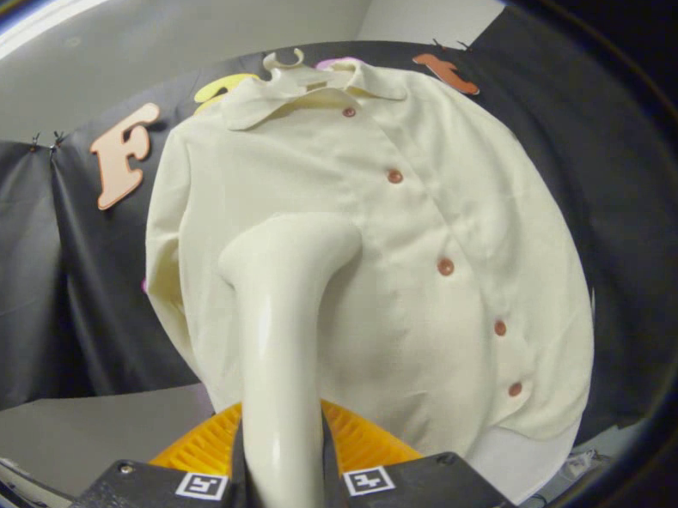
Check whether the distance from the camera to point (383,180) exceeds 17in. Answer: No
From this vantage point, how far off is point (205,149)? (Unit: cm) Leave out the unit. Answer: 25.0
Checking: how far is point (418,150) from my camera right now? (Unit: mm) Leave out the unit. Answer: 262
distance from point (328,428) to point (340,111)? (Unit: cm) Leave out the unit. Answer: 30.3
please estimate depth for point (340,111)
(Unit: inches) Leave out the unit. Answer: 10.3
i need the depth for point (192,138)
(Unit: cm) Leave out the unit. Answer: 26.0
